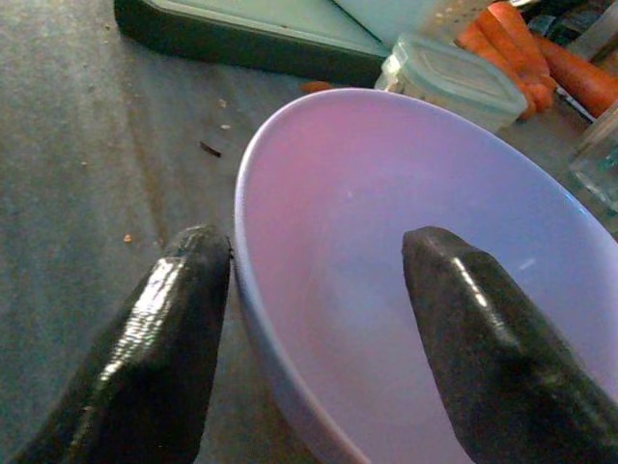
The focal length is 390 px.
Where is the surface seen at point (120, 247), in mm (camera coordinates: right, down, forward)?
(-62, 7, 129)

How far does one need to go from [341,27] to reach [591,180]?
225 millimetres

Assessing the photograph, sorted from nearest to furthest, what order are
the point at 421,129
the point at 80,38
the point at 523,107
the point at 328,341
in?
the point at 328,341 → the point at 421,129 → the point at 80,38 → the point at 523,107

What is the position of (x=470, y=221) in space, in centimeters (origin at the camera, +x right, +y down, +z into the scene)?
(7.1, -0.2, 17.1)

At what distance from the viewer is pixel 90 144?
151mm

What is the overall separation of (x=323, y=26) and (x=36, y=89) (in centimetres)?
16.5

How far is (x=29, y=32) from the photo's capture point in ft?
0.590

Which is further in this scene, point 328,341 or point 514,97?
point 514,97

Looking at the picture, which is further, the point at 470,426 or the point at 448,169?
the point at 448,169

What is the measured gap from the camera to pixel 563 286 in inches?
6.25

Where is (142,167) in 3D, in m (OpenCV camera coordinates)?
(-0.065, -0.023, 0.153)

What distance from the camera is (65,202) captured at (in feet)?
0.435

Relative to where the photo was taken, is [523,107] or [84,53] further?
[523,107]

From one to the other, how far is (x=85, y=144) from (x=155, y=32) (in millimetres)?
81

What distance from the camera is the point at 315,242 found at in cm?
14.2

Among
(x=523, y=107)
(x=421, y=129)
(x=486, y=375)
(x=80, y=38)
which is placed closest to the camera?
(x=486, y=375)

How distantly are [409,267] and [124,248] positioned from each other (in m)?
0.092

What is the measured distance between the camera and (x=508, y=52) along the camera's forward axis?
37.1 centimetres

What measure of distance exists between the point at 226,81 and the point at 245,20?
36 mm

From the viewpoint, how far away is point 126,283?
0.122 m

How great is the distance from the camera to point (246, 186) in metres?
0.108

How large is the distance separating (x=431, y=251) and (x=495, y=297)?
21 mm

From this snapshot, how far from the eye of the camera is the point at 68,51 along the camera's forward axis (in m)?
0.180
